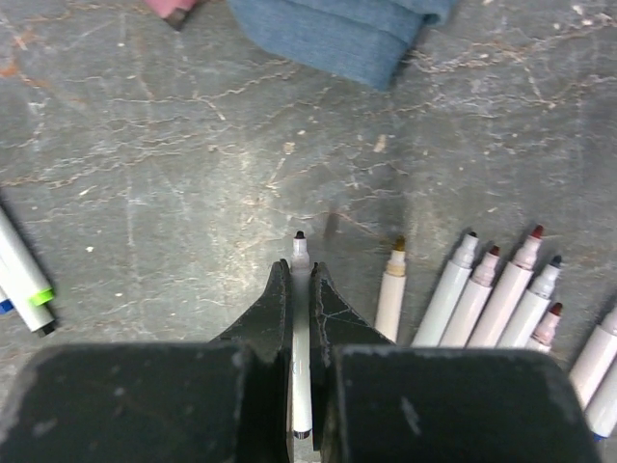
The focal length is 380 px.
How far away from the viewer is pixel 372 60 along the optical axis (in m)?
0.120

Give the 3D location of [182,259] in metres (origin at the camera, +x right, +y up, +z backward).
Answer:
(-0.058, -0.013, -0.173)

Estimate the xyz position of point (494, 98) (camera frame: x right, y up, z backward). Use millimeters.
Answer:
(68, 49, -137)

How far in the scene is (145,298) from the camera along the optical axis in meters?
0.180

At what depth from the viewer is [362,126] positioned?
5.78 inches

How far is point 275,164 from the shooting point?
0.511ft

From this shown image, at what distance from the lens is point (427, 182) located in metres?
0.147

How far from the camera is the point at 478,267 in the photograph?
14.7 centimetres

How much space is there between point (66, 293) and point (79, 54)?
113 millimetres

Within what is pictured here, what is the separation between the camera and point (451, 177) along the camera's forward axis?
145 millimetres

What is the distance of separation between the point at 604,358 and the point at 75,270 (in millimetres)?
234

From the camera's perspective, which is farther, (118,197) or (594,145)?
(118,197)

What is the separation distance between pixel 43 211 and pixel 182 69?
9.8 centimetres

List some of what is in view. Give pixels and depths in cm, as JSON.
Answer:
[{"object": "uncapped white pen", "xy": [301, 253], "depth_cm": 14.3}]

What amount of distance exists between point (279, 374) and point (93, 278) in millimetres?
172

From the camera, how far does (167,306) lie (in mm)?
179

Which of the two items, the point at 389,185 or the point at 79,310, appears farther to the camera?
the point at 79,310

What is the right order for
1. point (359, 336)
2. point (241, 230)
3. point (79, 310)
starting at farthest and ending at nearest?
point (79, 310)
point (241, 230)
point (359, 336)
